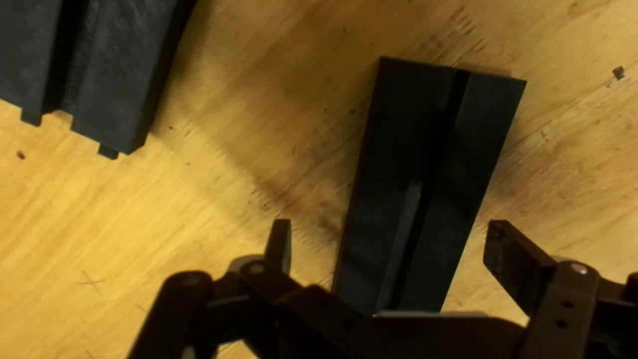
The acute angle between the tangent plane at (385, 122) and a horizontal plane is 5 degrees.
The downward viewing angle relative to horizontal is 66 degrees.
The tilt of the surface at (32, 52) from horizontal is 7 degrees.
